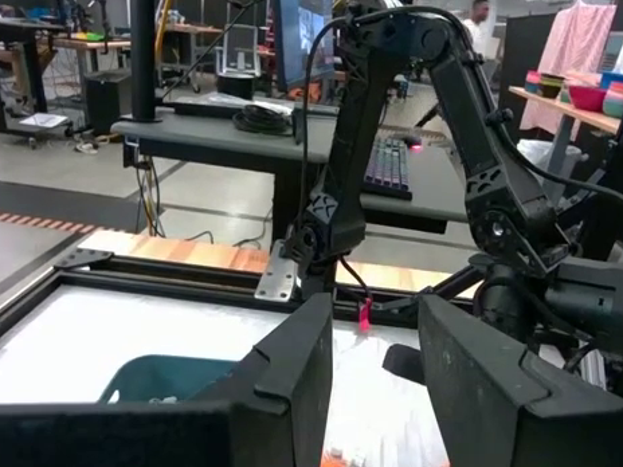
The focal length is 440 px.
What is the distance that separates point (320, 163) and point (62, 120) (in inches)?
154.18

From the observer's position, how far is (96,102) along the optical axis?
386.6 centimetres

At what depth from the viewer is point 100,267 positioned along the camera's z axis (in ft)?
2.21

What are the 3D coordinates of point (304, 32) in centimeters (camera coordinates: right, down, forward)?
(-1.4, -43.0, 93.6)

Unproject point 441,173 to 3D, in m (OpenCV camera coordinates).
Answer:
(0.339, -0.156, 1.116)

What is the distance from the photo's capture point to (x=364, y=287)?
657 mm

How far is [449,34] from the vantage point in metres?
0.39

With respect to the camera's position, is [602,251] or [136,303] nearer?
[602,251]

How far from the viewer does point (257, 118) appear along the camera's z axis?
100.2 cm

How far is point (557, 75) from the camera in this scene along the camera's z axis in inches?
103.45

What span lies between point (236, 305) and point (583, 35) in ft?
12.93

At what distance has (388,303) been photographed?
62.5 centimetres

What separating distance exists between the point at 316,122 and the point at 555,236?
2.693 feet

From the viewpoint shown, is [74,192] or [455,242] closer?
[455,242]

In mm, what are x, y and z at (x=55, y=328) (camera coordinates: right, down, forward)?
(-316, 117, 554)

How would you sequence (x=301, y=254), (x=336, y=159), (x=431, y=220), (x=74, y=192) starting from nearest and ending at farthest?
(x=336, y=159), (x=301, y=254), (x=431, y=220), (x=74, y=192)

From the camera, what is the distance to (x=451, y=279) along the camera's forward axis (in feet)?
1.94

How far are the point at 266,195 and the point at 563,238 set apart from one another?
2.98 metres

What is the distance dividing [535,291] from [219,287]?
1.411ft

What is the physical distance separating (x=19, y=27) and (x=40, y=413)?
446.0 centimetres

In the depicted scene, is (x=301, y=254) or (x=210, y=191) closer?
(x=301, y=254)

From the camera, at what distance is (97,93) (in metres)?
3.83

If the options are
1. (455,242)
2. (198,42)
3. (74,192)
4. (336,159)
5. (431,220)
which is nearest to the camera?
(336,159)
